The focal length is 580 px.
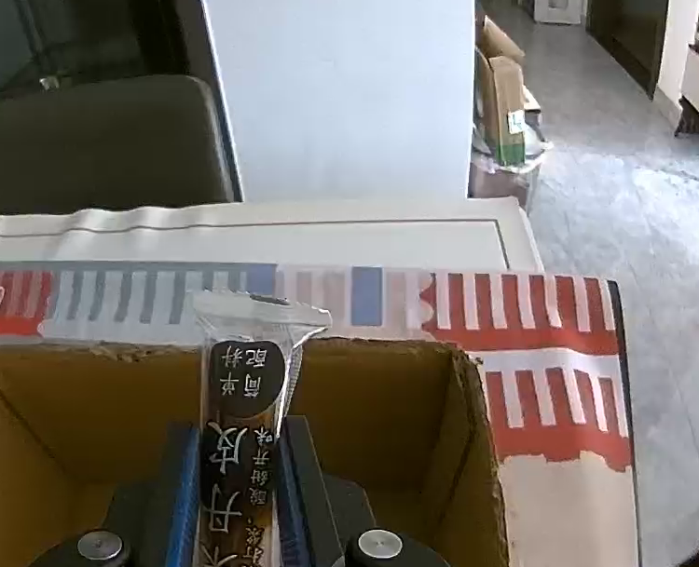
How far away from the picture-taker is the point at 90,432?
27.5 centimetres

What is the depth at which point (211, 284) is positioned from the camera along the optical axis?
0.463 m

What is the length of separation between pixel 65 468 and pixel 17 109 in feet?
1.572

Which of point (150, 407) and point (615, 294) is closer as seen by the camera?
point (150, 407)

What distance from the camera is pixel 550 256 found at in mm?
1571

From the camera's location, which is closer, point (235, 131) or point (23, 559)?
point (23, 559)

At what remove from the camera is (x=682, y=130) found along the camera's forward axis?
2053mm

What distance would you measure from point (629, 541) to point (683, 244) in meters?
1.577

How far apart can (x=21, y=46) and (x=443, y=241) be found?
4.408 feet

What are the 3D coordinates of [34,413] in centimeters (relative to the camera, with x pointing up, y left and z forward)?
(-7.0, 16.2, 26.4)

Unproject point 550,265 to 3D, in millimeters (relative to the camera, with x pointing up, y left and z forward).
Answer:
(48, -567, 1545)

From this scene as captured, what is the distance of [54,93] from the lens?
23.00 inches

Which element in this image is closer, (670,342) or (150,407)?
(150,407)

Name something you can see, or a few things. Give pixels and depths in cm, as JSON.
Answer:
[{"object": "long brown snack stick", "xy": [242, 478], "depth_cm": 10.5}, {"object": "tabletop", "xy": [555, 384], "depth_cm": 39.1}, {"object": "cardboard box", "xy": [471, 431], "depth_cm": 21.4}]

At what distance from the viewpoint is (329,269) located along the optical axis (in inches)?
18.55

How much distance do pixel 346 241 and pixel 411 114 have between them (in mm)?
891

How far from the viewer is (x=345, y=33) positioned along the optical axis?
117.8 centimetres

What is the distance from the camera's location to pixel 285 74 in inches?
48.87
